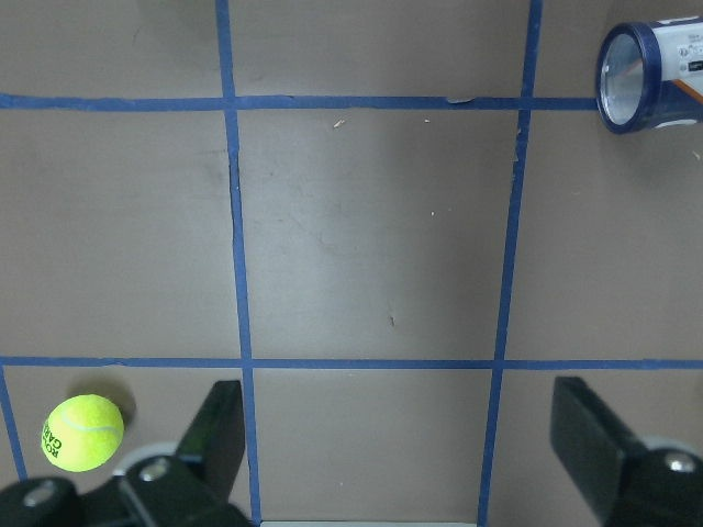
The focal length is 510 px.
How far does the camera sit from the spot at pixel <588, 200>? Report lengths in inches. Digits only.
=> 17.3
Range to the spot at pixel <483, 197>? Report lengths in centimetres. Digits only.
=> 43.8
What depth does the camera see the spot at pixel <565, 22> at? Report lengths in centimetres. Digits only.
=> 39.6
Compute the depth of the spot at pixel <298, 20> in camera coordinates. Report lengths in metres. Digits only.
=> 0.394
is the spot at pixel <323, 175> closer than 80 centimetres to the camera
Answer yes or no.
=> yes
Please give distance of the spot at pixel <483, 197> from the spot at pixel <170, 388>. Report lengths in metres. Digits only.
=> 0.344
